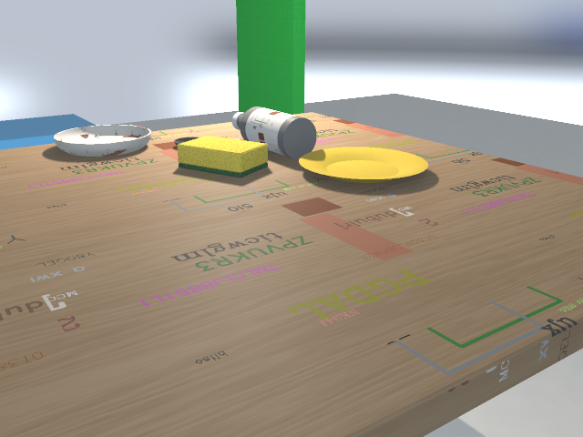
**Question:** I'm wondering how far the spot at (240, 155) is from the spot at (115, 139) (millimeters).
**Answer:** 306 mm

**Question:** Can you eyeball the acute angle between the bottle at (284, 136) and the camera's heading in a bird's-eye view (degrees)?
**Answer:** 36 degrees

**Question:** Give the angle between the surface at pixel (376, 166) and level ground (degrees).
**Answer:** 1 degree

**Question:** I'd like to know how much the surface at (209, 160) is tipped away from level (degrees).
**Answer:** 90 degrees

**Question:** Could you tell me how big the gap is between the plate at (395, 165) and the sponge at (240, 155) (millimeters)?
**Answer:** 47 mm

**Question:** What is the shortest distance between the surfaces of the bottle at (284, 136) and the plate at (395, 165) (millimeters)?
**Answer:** 19 mm

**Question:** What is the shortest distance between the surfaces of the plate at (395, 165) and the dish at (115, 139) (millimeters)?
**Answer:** 261 mm

